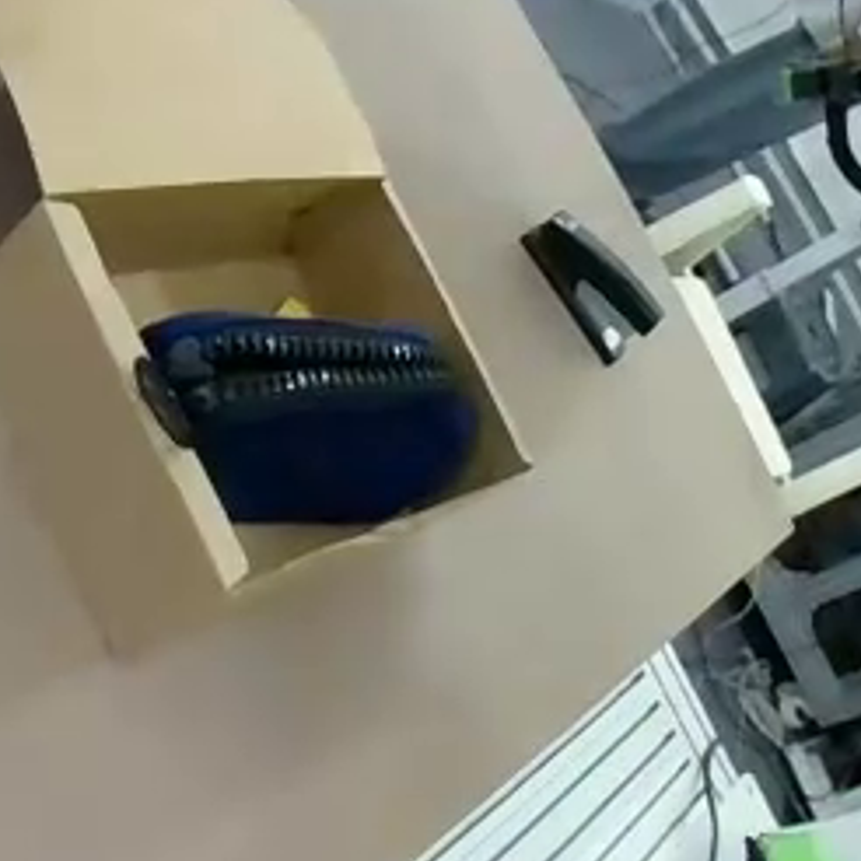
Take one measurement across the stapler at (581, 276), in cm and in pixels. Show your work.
Real size ≈ 10.9 cm
Endpoints: (539, 228), (632, 333)
Apparent size = sqrt((632 - 539)^2 + (333 - 228)^2) = 140 px
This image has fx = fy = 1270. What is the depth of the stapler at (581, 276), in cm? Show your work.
Distance = focal length * real size / apparent size = 1270 * 10.9 / 140 = 98.9 cm
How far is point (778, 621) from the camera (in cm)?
267.9
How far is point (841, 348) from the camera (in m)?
3.34
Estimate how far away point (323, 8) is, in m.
0.86
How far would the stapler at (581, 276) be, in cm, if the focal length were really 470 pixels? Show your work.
Distance = focal length * real size / apparent size = 470 * 10.9 / 140 = 36.6 cm
